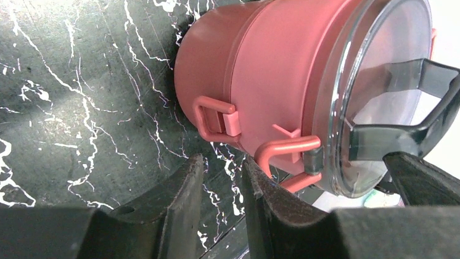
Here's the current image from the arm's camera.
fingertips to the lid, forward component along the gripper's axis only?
0.055 m
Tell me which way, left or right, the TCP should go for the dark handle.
Right
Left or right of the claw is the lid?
Right
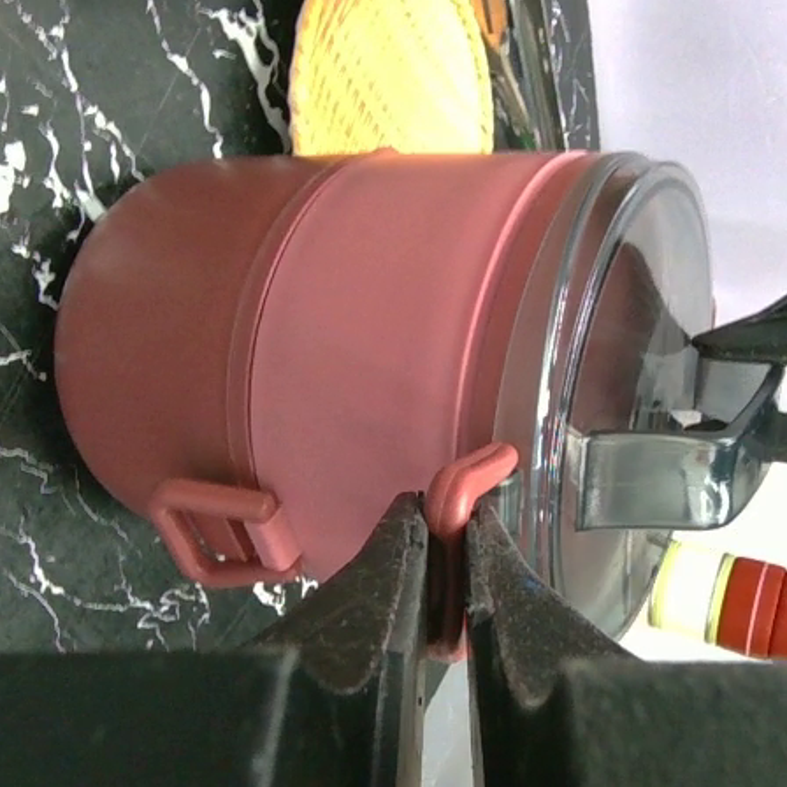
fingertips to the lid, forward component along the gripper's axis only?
0.054 m
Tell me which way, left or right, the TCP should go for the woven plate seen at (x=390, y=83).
Left
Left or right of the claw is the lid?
Right
